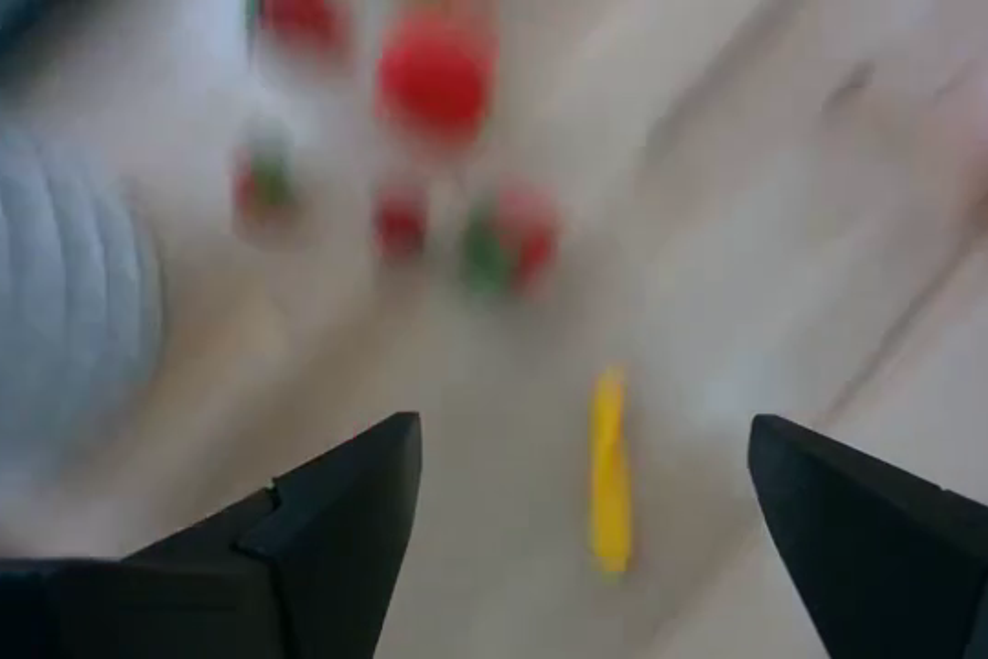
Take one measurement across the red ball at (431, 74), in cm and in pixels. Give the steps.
Physical size ≈ 4.2 cm
Edge pixels: (379, 63), (491, 88)
Apparent size = √((491 − 379)² + (88 − 63)²) = 115 px
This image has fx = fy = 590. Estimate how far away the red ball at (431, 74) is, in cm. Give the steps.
Distance = focal length × physical size / apparent size = 590 × 4.2 / 115 = 21.5 cm
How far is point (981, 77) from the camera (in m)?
0.22
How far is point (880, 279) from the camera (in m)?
0.21
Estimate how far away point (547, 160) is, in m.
0.23
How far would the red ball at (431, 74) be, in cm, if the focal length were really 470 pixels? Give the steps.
Distance = focal length × physical size / apparent size = 470 × 4.2 / 115 = 17.2 cm
